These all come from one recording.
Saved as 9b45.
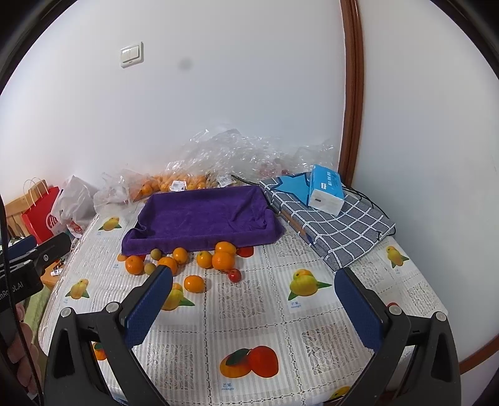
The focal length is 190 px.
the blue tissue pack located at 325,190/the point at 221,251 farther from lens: blue tissue pack located at 325,190
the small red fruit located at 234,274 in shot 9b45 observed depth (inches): 13
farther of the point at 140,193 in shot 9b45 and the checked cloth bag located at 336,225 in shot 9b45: point at 140,193 in shot 9b45
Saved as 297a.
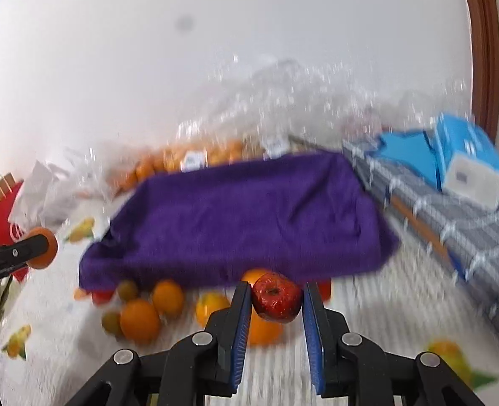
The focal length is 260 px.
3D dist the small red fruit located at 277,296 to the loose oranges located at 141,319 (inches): 6
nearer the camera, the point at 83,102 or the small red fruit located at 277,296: small red fruit located at 277,296
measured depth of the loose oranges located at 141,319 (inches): 8
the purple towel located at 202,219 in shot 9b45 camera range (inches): 19
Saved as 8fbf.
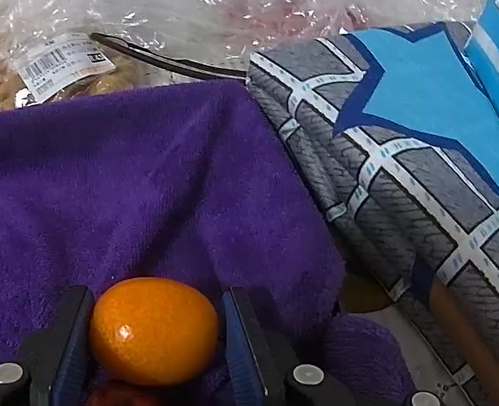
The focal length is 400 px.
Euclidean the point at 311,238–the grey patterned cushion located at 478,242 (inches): 2
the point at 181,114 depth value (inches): 7
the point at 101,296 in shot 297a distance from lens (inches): 11
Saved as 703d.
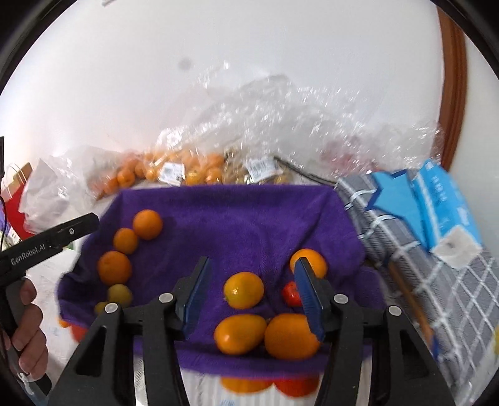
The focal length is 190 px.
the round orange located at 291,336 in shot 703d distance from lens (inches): 4
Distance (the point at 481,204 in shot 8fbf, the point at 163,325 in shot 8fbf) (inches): 5
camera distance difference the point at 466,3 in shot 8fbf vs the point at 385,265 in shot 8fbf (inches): 5
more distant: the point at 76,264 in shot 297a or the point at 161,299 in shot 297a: point at 76,264 in shot 297a
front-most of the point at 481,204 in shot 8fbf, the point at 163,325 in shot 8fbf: point at 163,325 in shot 8fbf
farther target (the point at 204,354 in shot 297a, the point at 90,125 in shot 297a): point at 90,125 in shot 297a
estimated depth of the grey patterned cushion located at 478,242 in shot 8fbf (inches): 4
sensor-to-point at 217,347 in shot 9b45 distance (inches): 9
